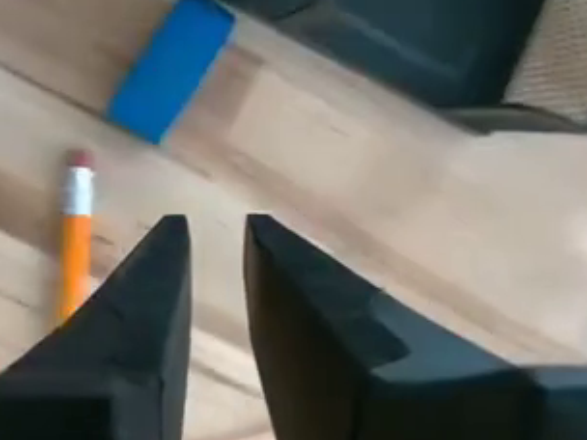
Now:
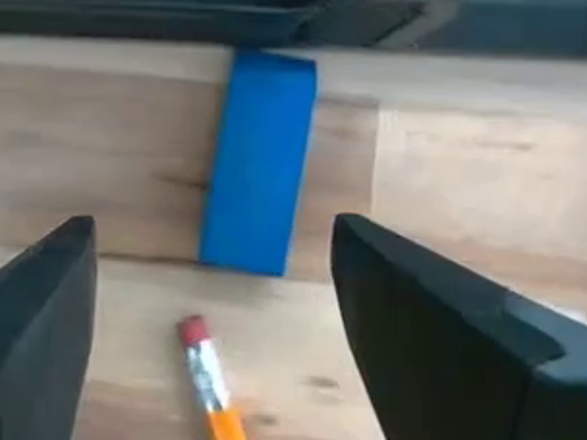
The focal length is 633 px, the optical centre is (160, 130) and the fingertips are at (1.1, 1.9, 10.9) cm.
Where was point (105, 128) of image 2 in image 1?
out of view
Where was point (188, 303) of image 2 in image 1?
[82, 140]
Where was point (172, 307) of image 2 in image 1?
[69, 138]
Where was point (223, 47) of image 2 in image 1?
out of view
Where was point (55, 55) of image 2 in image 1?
out of view
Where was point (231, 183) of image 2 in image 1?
[149, 75]
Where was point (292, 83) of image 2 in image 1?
[214, 25]
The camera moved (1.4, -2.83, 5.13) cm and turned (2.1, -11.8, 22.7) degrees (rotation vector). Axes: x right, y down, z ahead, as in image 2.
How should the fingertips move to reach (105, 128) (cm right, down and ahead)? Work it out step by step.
In image 1: out of view, so can't triangulate
Depth ≈ 14.6 cm
Right of the camera = (x - centre x) × depth / focal length = (105 - 160) × 14.6 / 633 = -1.3 cm
Down from the camera = (y - centre y) × depth / focal length = (128 - 130) × 14.6 / 633 = 0.0 cm
Offset = (right, down, depth) - fingertips = (-1.3, 0.0, 14.6) - (1.1, 1.9, 10.9) = (-2.4, -1.9, 3.7) cm
Between the fingers? no
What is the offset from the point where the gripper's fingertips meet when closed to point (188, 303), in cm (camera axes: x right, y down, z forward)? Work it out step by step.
In image 1: (82, 140)
Lens distortion: small
Without the rotation = (82, 140) rotated by (-2.1, 11.8, -22.7) degrees = (224, 166)
Disparity in y = 166 - 303 = -137 px
Pixels from centre = 166 - 130 = 36 px
Depth = (focal length × move down - pixels from centre × move ahead) / disparity = (633 × (-2.83) - 36 × 5.13) / (-137) = (-1791.39 - 184.68) / (-137) = -1976.07 / (-137) = 14.4 cm
Right of the camera = (x - centre x) × depth / focal length = (188 - 160) × 14.4 / 633 = 0.6 cm
Down from the camera = (y - centre y) × depth / focal length = (303 - 130) × 14.4 / 633 = 3.9 cm
Offset = (right, down, depth) - fingertips = (0.6, 3.9, 14.4) - (1.1, 1.9, 10.9) = (-0.5, 2.0, 3.5) cm
Between the fingers? no
